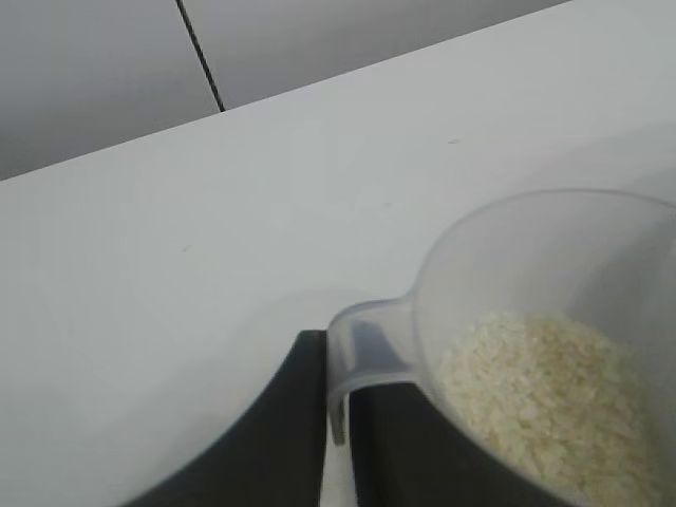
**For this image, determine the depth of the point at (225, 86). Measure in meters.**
0.402 m

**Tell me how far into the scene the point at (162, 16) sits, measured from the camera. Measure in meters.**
0.358 m

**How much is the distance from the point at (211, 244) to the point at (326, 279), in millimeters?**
66 mm

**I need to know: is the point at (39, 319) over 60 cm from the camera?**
no

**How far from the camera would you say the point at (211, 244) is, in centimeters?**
26.3 cm

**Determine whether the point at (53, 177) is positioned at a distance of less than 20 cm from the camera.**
no

